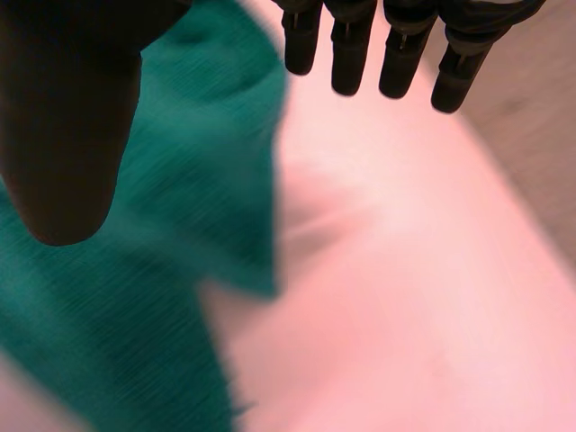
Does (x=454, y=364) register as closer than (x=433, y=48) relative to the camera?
Yes

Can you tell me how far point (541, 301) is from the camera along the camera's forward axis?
1.413ft

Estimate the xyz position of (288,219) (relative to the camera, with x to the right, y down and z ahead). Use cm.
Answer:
(0.3, 0.5, 29.2)

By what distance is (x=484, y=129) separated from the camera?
57.7 cm

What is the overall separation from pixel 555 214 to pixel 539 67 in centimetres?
21.9

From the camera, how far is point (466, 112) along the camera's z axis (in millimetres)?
589

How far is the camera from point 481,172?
1.707ft

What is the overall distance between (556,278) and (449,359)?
295 mm

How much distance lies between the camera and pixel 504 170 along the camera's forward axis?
0.57 m

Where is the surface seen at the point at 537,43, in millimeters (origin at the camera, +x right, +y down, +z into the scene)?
(360, -241, 500)

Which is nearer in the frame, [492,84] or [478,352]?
[478,352]

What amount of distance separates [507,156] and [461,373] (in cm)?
40.3

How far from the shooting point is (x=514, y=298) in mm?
399

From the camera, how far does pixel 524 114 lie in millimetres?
532

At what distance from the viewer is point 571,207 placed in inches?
20.35

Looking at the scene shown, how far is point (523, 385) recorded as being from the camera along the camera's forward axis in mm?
332

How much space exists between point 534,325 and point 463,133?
0.30m

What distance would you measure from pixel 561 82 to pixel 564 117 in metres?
0.05

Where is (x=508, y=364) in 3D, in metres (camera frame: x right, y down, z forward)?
(0.216, 0.145, 0.338)

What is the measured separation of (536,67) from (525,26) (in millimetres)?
61
